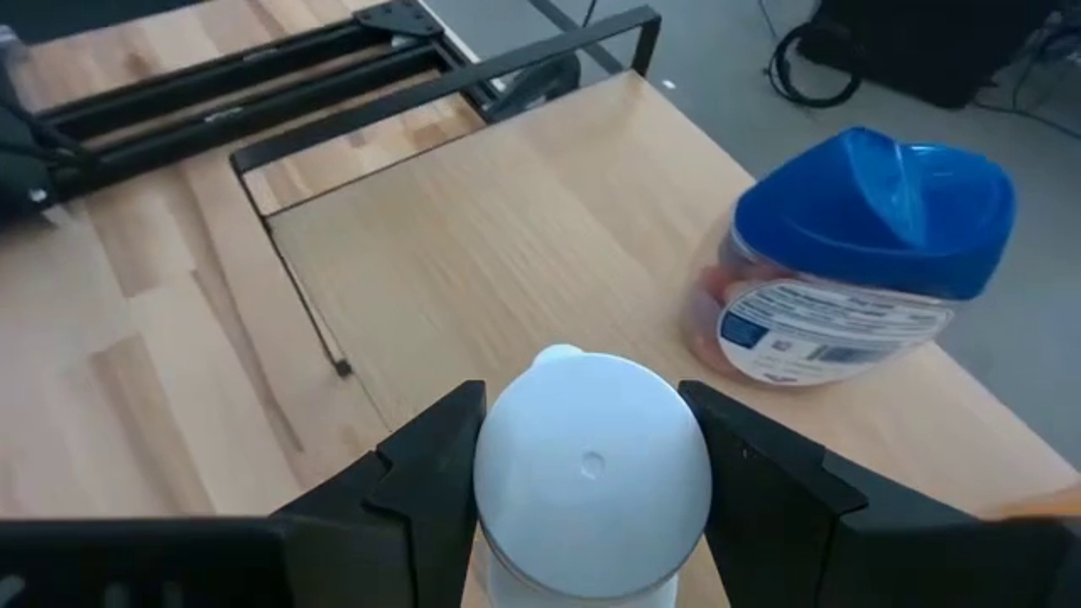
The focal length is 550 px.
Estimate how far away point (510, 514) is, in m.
0.084
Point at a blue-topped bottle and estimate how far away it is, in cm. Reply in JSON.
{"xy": [850, 260], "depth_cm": 13.6}
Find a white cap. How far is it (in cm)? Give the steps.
Position in the image: (592, 465)
Edge pixels: (477, 450), (708, 502)
Size in pixels = sqrt((708 - 477)**2 + (502 - 450)**2) = 237 px
Physical size ~ 3.7 cm
Distance from the camera = focal length * physical size / size in pixels = 550 * 3.7 / 237 = 8.6 cm
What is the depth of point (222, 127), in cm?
41.8
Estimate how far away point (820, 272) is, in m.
0.142
